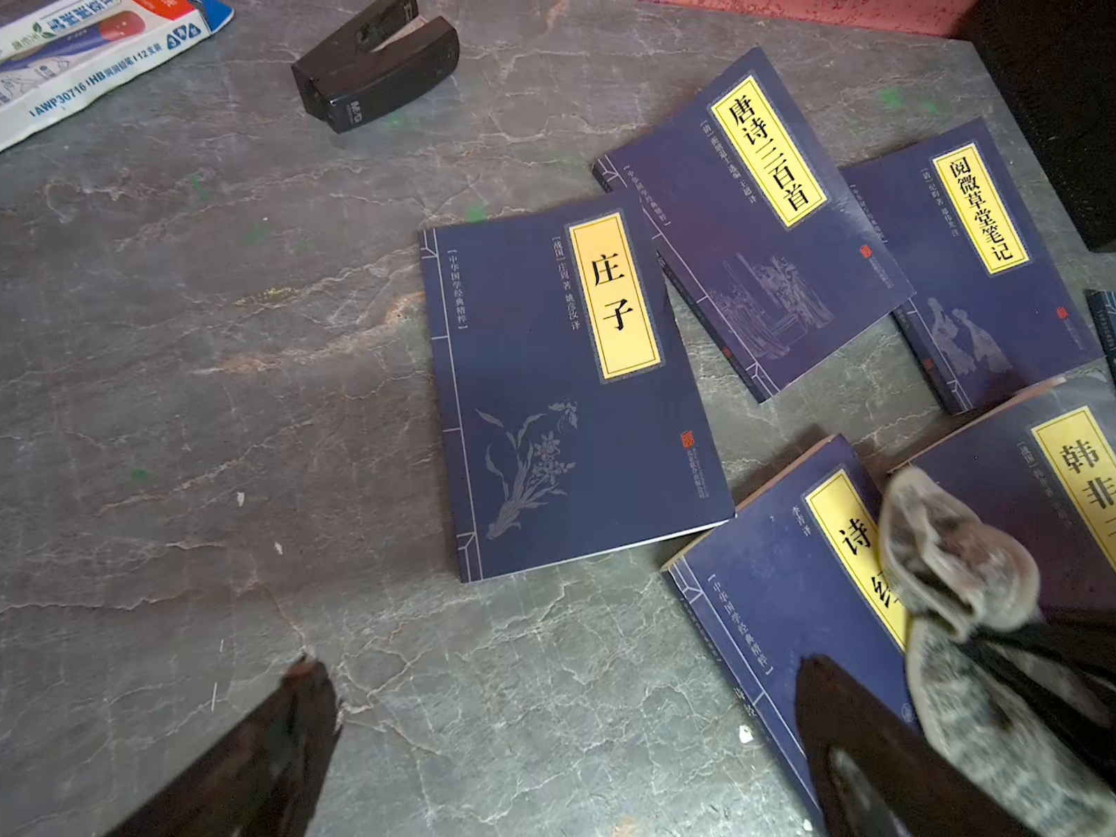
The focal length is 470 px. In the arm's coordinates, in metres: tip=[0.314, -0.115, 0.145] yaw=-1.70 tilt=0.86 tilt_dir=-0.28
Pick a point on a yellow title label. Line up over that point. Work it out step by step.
Yellow title label: pixel (745, 114)
Going straight down, the gripper lands at: (516, 644)
Error right in the image ≈ 0.138 m
Error up in the image ≈ 0.302 m
Image right, in the arm's axes = (cos(yaw), sin(yaw)) = (cos(-1.70), sin(-1.70)) = (-0.129, -0.992)
Image up, in the arm's axes = (-sin(yaw), cos(yaw)) = (0.992, -0.129)
Move = error right · image right + error up · image up = 0.138 · (-0.129, -0.992) + 0.302 · (0.992, -0.129) = (0.282, -0.176) m
Goal = tip + move = (0.314, -0.115) + (0.282, -0.176) = (0.596, -0.291) m
Distance to move = √(0.282² + (-0.176)²) = 0.332 m
Lined up to begin with (within 0.02 m)? 0.332 ≥ 0.02, so no
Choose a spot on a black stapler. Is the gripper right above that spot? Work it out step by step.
Black stapler: pixel (359, 79)
Going straight down, the gripper lands at: (516, 644)
Error right in the image ≈ -0.107 m
Error up in the image ≈ 0.291 m
Image right, in the arm's axes = (cos(yaw), sin(yaw)) = (cos(-1.70), sin(-1.70)) = (-0.129, -0.992)
Image up, in the arm's axes = (-sin(yaw), cos(yaw)) = (0.992, -0.129)
Move = error right · image right + error up · image up = -0.107 · (-0.129, -0.992) + 0.291 · (0.992, -0.129) = (0.302, 0.069) m
Goal = tip + move = (0.314, -0.115) + (0.302, 0.069) = (0.616, -0.046) m
Distance to move = √(0.302² + 0.069²) = 0.310 m
Lined up (within 0.02 m)? 0.310 ≥ 0.02, so no
